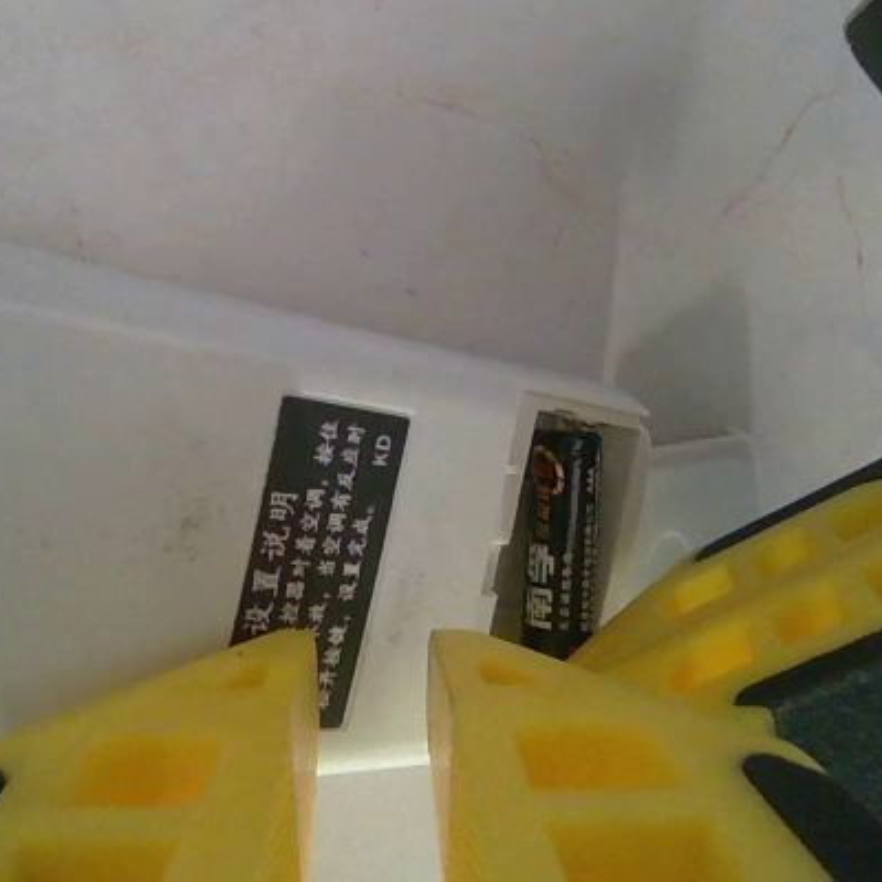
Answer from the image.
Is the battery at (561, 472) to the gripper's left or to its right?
right
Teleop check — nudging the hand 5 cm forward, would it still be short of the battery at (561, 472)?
nope
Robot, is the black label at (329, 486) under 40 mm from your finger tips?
yep
